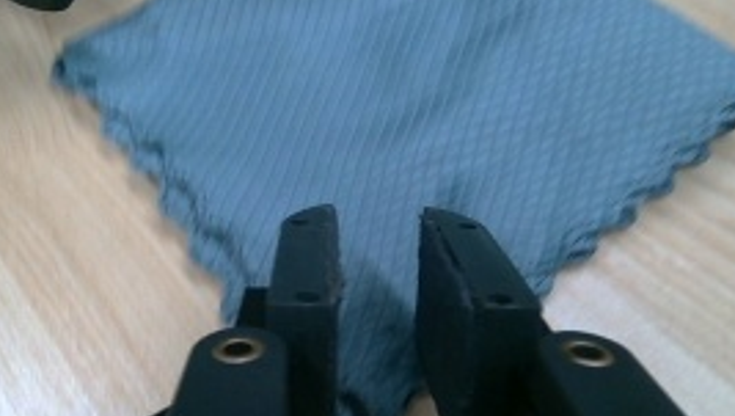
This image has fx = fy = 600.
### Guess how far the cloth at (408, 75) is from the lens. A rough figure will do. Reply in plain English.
The depth of the cloth at (408, 75) is 139 millimetres.

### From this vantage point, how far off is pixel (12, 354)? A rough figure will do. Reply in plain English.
The distance between the lens and pixel (12, 354) is 109 millimetres.

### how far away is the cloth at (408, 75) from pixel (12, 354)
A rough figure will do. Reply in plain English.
The distance separating pixel (12, 354) and the cloth at (408, 75) is roughly 101 millimetres.

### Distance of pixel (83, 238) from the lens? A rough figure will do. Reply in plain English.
The photo places pixel (83, 238) at a depth of 123 millimetres.

